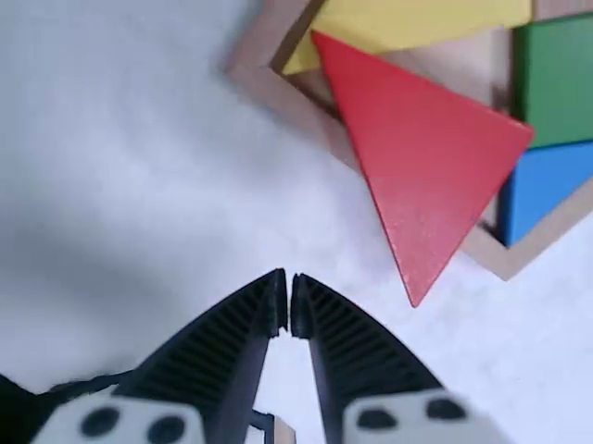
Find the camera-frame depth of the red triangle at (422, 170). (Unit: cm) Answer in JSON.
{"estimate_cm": 12.8}
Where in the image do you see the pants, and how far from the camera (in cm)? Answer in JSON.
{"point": null, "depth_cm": null}
